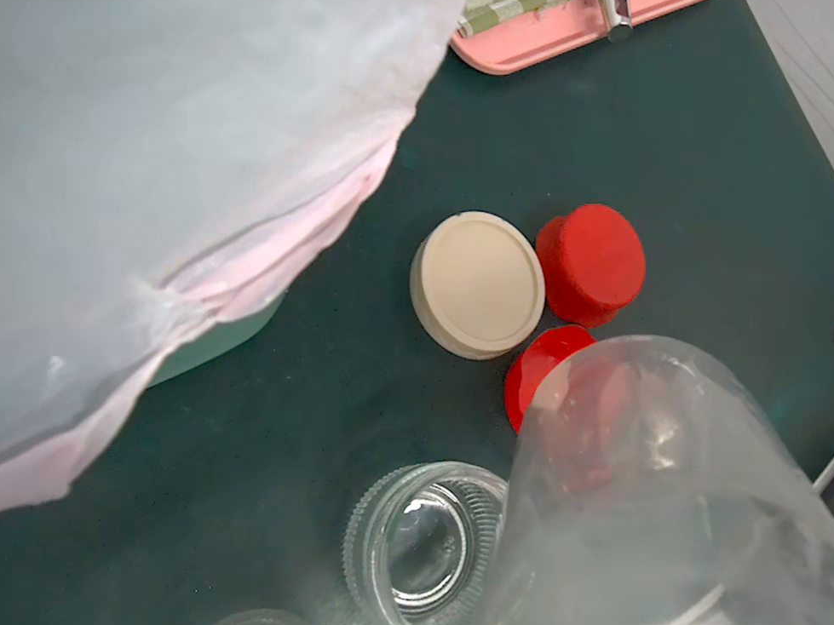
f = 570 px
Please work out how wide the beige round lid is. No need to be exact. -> 8 cm
